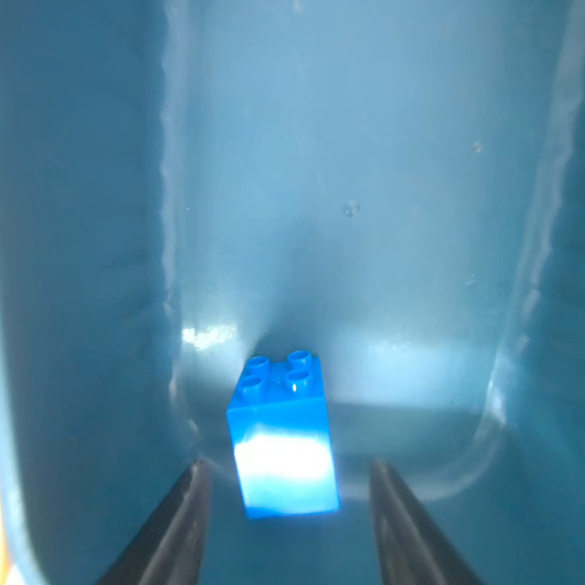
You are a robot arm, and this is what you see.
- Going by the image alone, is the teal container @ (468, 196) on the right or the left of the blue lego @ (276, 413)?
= right
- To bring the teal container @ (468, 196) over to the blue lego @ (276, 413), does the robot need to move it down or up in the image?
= down
